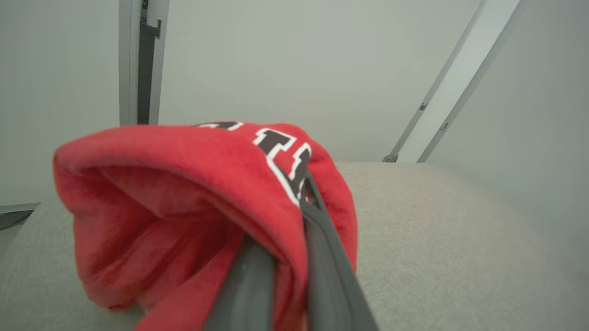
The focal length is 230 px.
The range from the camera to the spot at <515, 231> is 42.6 cm.
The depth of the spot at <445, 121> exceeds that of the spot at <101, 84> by 57.3 cm.
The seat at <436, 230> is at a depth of 33.7 cm.
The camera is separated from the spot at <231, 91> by 54.7 cm.
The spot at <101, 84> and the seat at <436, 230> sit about 64.0 cm from each other.
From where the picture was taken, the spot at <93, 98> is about 41.7 cm away.
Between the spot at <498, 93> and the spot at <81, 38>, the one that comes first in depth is the spot at <81, 38>.
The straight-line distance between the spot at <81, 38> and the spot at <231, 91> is 28.2 cm.
